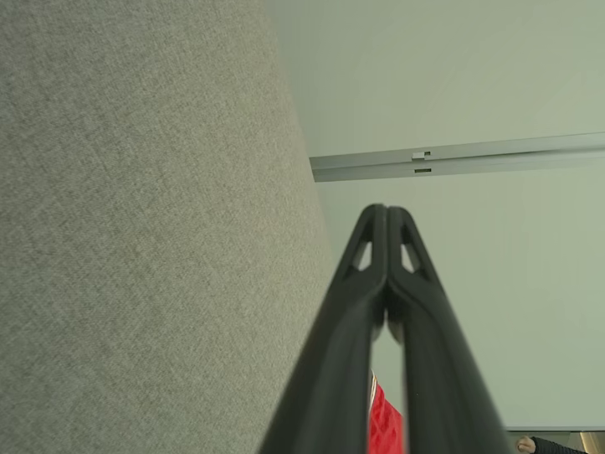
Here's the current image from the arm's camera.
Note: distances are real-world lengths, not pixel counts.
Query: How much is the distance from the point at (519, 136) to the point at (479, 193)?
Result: 13.8 centimetres.
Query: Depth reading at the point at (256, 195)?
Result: 31.0 centimetres.
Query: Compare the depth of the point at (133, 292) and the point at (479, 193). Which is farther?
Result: The point at (479, 193).
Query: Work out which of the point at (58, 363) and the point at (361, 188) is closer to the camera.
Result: The point at (58, 363).
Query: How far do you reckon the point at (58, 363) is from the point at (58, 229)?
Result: 5.0 centimetres.
